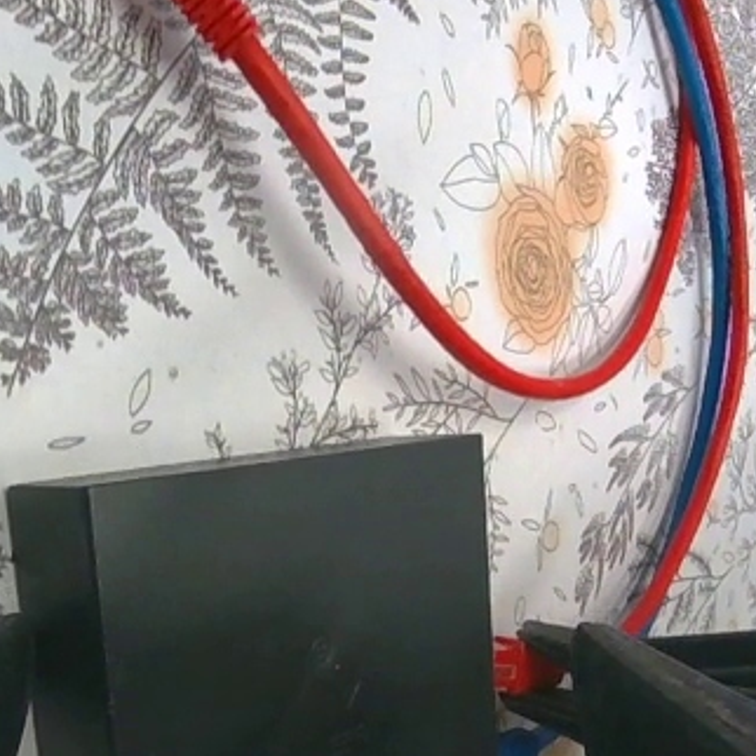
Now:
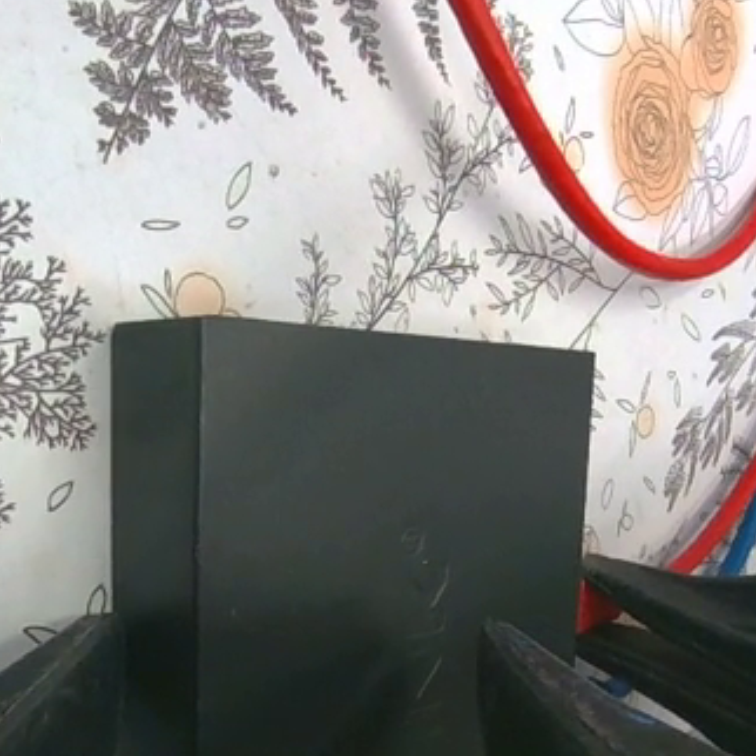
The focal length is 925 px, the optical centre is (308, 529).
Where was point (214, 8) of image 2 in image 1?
[106, 234]
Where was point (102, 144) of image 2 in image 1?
[5, 378]
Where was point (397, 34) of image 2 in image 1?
[284, 225]
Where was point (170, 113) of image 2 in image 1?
[69, 338]
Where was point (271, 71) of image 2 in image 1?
[164, 282]
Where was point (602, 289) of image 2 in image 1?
[498, 422]
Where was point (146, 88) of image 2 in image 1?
[45, 319]
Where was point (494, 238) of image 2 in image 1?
[390, 394]
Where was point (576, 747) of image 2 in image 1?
on the gripper
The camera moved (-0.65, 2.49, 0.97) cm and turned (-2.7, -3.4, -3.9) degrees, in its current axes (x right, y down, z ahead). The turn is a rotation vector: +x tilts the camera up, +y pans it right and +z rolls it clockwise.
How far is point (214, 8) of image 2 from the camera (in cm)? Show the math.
Same point in image 1: (106, 234)
Lens distortion: small
Without the rotation = (106, 234) rotated by (2.7, 3.4, 3.9) degrees = (182, 177)
Disparity in y = 177 - 8 = 169 px
Pixels from centre = 177 - 529 = -352 px
Depth = (focal length * move down - pixels from centre * move ahead) / disparity = (925 * 2.49 - (-352) * 0.97) / 169 = (2303.25 - (-341.44)) / 169 = 2644.69 / 169 = 15.6 cm
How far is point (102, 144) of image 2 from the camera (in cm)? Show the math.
Same point in image 1: (5, 378)
Lens distortion: small
Without the rotation = (5, 378) rotated by (2.7, 3.4, 3.9) degrees = (74, 318)
Disparity in y = 318 - 144 = 174 px
Pixels from centre = 318 - 529 = -211 px
Depth = (focal length * move down - pixels from centre * move ahead) / disparity = (925 * 2.49 - (-211) * 0.97) / 174 = (2303.25 - (-204.67)) / 174 = 2507.92 / 174 = 14.4 cm
